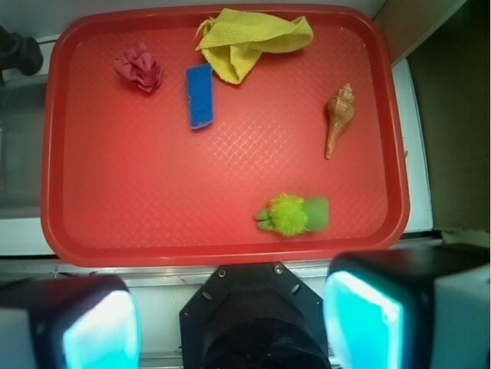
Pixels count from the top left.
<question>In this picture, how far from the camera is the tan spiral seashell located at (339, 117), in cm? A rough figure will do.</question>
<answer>27 centimetres</answer>
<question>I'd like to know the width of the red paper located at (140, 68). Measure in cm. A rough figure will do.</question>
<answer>5 centimetres</answer>
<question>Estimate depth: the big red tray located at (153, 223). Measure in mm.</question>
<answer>280 millimetres</answer>
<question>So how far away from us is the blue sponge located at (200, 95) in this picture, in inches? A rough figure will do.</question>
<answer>11 inches</answer>
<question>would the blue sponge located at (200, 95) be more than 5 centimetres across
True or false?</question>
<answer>false</answer>
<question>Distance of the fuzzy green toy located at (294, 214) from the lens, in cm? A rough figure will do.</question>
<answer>25 centimetres</answer>
